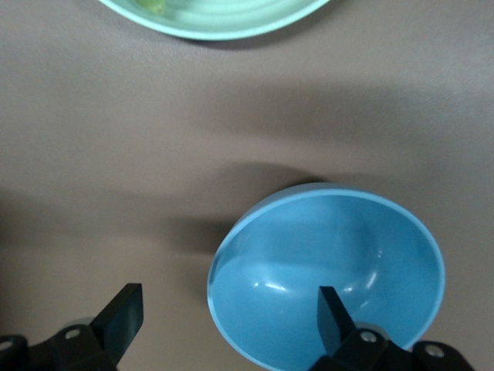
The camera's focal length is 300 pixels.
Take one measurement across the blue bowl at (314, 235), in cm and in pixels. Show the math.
True size ≈ 13.1 cm
Edge pixels: (208, 298), (438, 248)
Size in the image = √((438 − 208)² + (298 − 248)²) = 235 px
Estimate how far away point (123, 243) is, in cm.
22.9
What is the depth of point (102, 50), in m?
0.180
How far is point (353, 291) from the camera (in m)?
0.219
